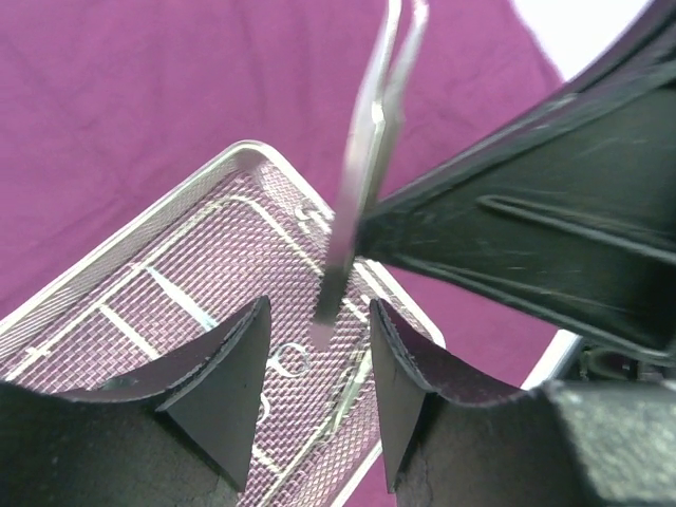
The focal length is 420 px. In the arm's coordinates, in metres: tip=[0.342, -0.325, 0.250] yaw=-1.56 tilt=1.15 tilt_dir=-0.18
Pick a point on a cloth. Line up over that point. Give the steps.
Cloth: pixel (125, 92)
Where the gripper would land: (321, 305)
Error right in the picture ≈ -0.103 m
Error up in the picture ≈ 0.198 m
Picture right, in the arm's axes = (cos(yaw), sin(yaw)) = (cos(-1.56), sin(-1.56)) = (0.011, -1.000)
Picture up, in the arm's axes = (-sin(yaw), cos(yaw)) = (1.000, 0.011)
Move = error right · picture right + error up · picture up = -0.103 · (0.011, -1.000) + 0.198 · (1.000, 0.011) = (0.197, 0.105) m
Target = tip + move = (0.342, -0.325) + (0.197, 0.105) = (0.539, -0.220) m
Length of the move = √(0.197² + 0.105²) = 0.223 m
Lined up to begin with (within 0.02 m)? 0.223 ≥ 0.02, so no
